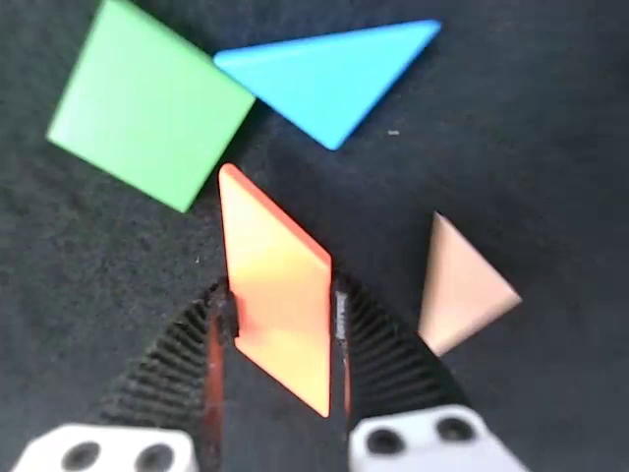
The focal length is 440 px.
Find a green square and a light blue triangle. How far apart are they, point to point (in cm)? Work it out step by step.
Green square: pixel (148, 118), depth ≈ 11.0 cm
Light blue triangle: pixel (330, 73), depth ≈ 10.7 cm
Gap across the image ≈ 4.6 cm
Depth gap = 11.0 − 10.7 = 0.3 cm
Distance = √(gap across the image² + depth gap²) = √(4.6² + 0.3²) = 4.6 cm
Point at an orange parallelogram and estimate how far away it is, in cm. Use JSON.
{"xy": [275, 266], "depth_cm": 12.1}
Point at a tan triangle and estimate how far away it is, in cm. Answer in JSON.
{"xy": [463, 285], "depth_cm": 13.7}
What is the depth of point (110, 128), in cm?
11.1
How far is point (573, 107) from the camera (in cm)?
12.3
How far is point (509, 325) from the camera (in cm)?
15.1
